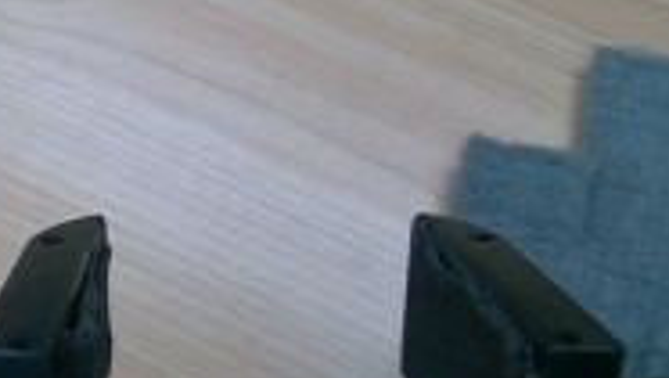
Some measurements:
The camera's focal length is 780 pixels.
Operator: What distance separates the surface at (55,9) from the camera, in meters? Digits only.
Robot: 0.209
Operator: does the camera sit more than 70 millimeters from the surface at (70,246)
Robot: Yes
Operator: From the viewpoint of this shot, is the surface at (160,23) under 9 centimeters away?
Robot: No
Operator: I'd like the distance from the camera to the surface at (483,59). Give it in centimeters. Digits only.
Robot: 21.0
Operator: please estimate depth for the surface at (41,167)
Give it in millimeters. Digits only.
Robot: 189
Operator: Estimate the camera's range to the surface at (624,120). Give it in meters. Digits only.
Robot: 0.198
